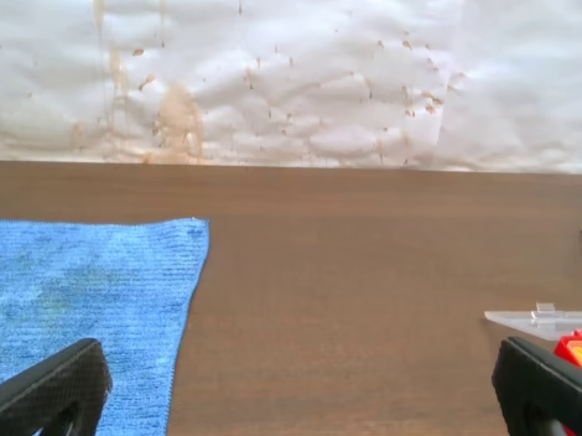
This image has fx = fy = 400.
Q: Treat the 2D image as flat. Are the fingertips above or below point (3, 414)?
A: Above.
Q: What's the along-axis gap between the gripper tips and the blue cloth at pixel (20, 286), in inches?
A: 7.9 in.
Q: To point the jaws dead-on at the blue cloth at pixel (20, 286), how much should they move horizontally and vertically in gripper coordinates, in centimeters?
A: Left 25.5 cm, then down 14.2 cm.
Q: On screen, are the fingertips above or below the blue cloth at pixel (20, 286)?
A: Below.
